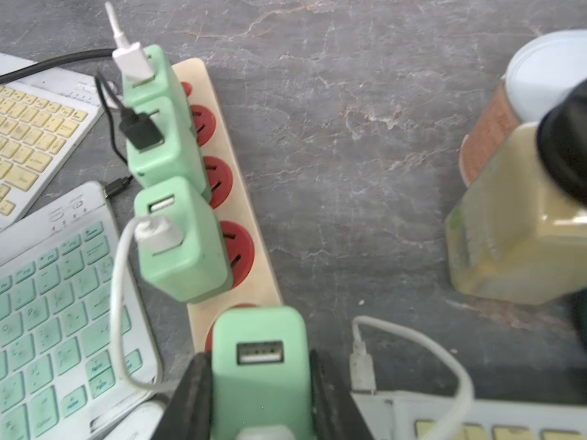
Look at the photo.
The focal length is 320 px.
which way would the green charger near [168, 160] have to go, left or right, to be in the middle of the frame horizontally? right
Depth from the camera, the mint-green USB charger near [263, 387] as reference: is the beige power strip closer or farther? farther
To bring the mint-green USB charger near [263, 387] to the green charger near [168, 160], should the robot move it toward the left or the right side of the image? left
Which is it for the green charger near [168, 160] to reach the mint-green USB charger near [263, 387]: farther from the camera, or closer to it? closer
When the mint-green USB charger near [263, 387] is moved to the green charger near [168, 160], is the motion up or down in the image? up
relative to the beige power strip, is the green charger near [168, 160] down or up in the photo up
